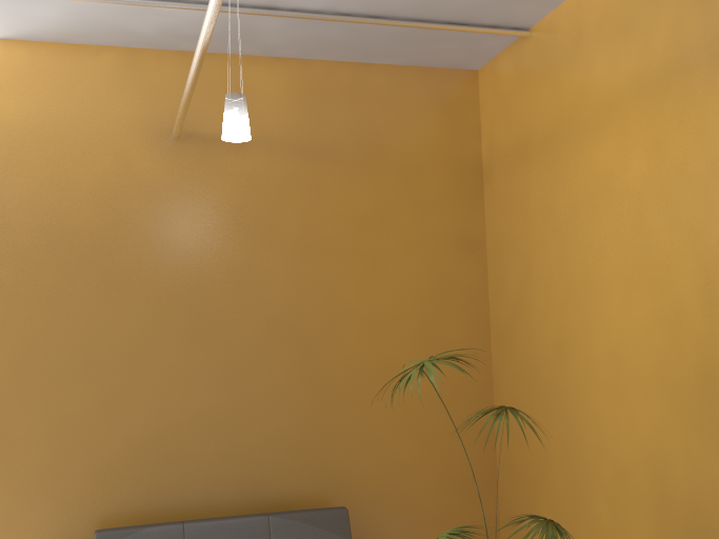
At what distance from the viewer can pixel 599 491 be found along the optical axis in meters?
6.40

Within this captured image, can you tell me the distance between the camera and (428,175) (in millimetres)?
8247

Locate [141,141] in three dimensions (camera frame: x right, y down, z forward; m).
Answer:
(-1.74, -1.03, 7.64)

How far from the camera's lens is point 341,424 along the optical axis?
25.7 ft

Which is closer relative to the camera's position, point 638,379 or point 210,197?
point 638,379

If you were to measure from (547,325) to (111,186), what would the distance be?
361cm

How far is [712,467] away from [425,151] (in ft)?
13.2

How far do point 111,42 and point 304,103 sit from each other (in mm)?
1619

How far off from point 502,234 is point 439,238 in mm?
580

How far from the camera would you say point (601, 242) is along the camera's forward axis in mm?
6336

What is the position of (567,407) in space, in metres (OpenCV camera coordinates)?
(1.54, 1.03, 6.84)

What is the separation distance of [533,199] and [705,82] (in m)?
2.33

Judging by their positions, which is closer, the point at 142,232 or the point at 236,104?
the point at 236,104

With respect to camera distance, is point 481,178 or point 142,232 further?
point 481,178

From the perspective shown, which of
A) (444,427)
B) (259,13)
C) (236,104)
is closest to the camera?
(236,104)

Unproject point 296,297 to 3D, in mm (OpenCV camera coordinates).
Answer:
(-521, 232, 7834)

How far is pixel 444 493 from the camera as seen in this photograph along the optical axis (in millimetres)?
7991

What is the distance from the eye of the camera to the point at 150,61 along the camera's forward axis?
771cm

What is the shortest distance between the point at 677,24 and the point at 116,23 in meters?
4.12

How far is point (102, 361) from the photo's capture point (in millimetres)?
7398

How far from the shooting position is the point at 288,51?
785cm

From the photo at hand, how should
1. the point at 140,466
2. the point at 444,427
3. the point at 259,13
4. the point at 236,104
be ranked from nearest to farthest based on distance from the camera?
the point at 236,104
the point at 259,13
the point at 140,466
the point at 444,427

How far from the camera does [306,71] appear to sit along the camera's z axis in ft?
26.4
